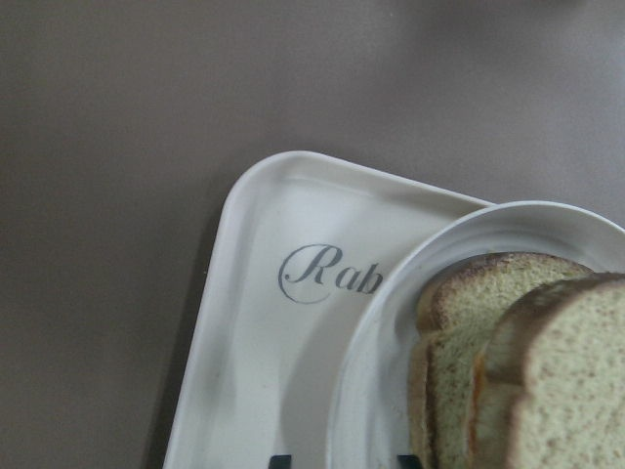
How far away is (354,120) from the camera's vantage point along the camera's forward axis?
218mm

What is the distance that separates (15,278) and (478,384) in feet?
0.561

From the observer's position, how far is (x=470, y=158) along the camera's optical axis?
0.234 m

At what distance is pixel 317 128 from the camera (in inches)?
8.36

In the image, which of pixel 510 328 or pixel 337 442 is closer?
pixel 510 328

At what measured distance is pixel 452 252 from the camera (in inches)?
8.12

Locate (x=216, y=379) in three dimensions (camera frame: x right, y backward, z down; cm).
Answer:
(-3.9, -18.5, 5.8)

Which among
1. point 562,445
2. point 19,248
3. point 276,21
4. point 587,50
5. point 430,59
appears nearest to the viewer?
point 562,445

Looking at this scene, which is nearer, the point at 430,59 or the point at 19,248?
the point at 19,248

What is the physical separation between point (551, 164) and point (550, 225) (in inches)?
2.09

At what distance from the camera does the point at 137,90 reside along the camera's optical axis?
191 mm

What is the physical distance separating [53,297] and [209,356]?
6.4 cm

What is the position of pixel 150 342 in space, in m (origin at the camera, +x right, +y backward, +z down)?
(-0.065, -0.182, 0.042)

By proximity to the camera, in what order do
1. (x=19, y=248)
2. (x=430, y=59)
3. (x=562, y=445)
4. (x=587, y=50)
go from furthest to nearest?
(x=587, y=50)
(x=430, y=59)
(x=19, y=248)
(x=562, y=445)

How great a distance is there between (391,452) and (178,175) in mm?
149

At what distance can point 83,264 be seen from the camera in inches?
7.03

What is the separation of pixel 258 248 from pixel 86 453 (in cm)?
10.2

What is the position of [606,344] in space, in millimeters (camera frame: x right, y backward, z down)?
(91, -140, 33)

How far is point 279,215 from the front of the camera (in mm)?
200

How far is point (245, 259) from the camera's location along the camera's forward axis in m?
0.193

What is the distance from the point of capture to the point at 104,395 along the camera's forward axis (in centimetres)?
17.6

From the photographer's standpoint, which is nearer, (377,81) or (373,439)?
(373,439)

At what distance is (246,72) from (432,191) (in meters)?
0.102
